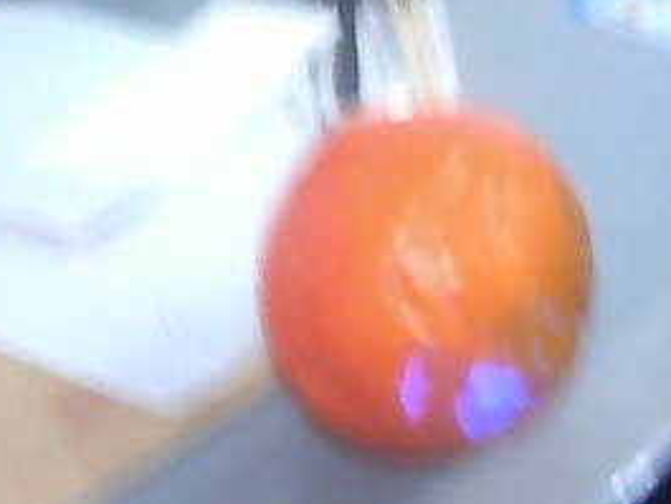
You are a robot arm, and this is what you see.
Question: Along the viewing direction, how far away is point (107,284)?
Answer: 32.4 centimetres

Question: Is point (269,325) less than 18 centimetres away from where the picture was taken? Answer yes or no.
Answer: No

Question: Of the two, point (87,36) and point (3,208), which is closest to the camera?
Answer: Point (3,208)

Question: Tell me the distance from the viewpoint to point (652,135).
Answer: 36.6 centimetres

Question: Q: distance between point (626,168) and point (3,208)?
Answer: 18.9 centimetres

